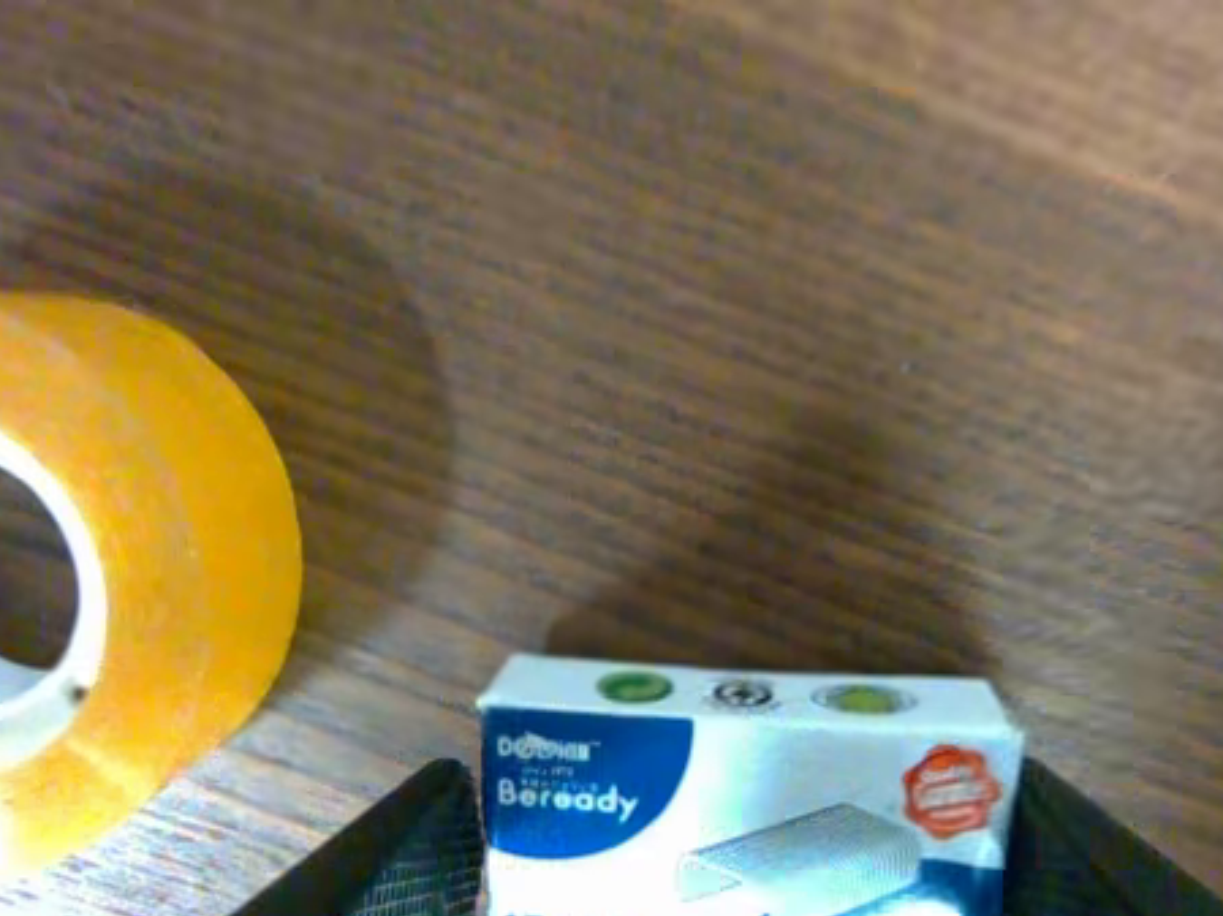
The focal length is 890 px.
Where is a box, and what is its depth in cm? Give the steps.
Location: (746, 819)
Endpoints: (484, 810), (1005, 837)
Span in the image = sqrt((1005 - 484)^2 + (837 - 810)^2) = 522 px
Actual span ≈ 5.0 cm
Distance from the camera = focal length * actual span / span in the image = 890 * 5.0 / 522 = 8.5 cm
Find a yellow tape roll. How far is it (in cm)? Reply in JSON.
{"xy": [50, 384], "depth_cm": 7.6}
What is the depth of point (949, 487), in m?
0.097
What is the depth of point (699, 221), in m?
0.093
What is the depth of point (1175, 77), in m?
0.090
